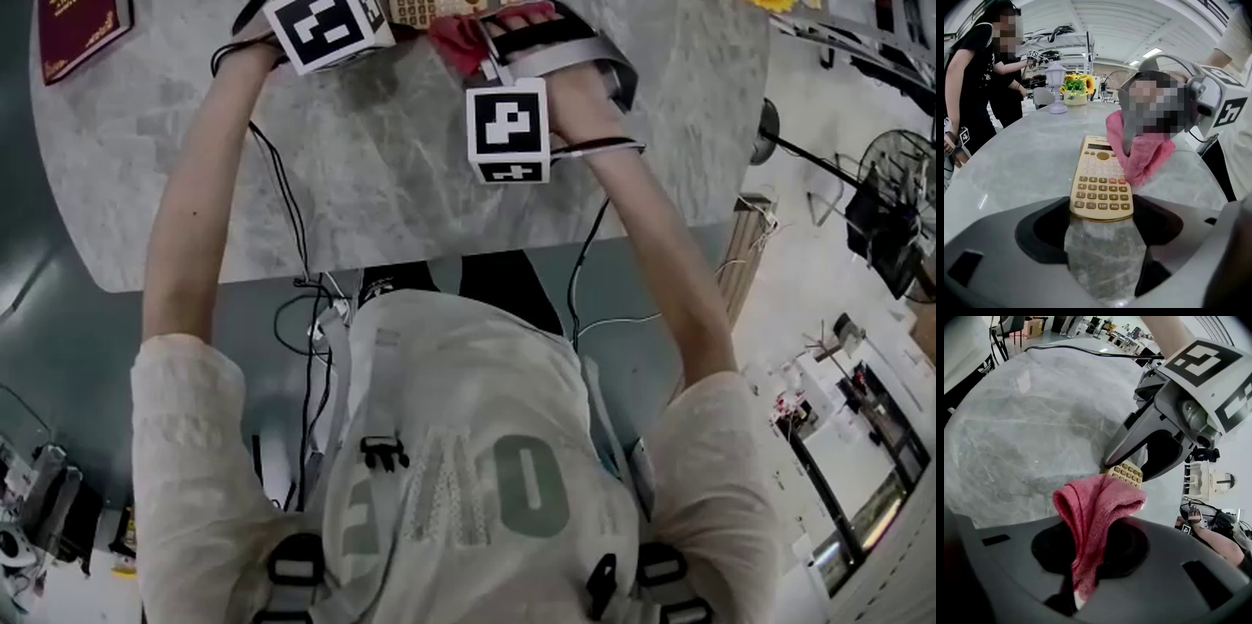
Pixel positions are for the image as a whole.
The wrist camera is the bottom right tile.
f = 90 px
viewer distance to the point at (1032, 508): 9 cm
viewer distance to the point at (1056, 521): 7 cm
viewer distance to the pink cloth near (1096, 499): 8 cm
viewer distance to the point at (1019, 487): 9 cm
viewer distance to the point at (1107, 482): 12 cm
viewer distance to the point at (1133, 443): 10 cm
